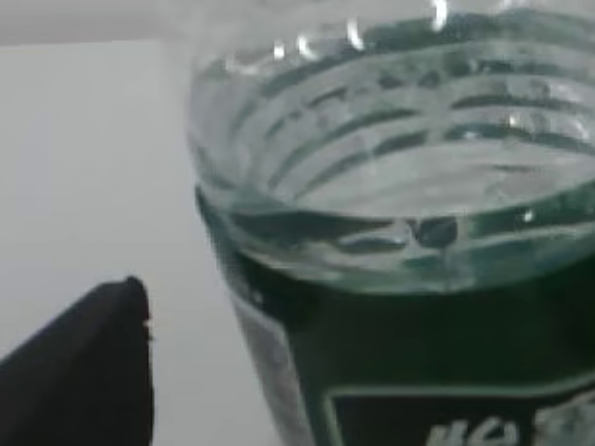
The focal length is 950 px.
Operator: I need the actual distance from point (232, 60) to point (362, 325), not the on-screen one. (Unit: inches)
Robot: Approximately 9.2 inches.
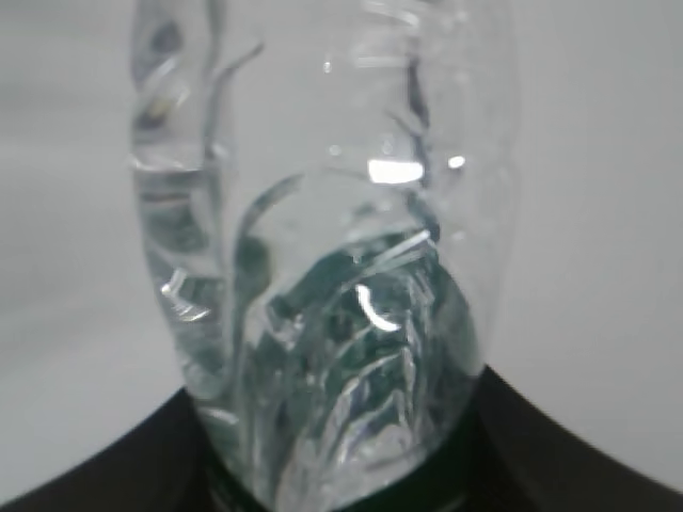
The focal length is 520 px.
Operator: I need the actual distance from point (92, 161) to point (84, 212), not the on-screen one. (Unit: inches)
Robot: Approximately 1.1 inches.
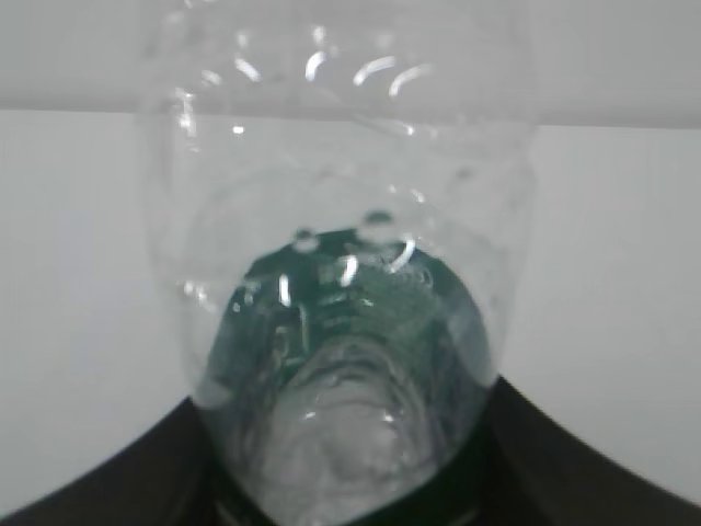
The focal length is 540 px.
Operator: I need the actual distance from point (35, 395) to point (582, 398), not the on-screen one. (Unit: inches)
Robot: Approximately 7.3 inches.
